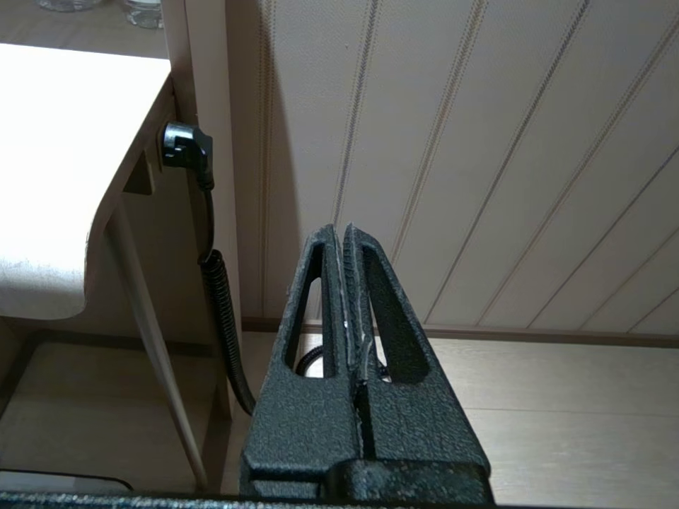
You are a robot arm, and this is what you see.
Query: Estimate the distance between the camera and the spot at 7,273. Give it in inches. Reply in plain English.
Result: The camera is separated from the spot at 7,273 by 10.5 in.
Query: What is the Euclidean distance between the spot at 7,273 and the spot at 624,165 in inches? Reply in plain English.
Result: The spot at 624,165 lies at a distance from the spot at 7,273 of about 33.1 in.
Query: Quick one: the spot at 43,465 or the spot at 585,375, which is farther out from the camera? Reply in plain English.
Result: Of the spot at 585,375 and the spot at 43,465, the one with the larger depth is the spot at 585,375.
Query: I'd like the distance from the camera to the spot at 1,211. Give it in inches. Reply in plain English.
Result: The distance from the camera to the spot at 1,211 is 10.5 in.
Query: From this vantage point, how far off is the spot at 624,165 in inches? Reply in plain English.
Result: Relative to the camera, the spot at 624,165 sits at a depth of 30.2 in.
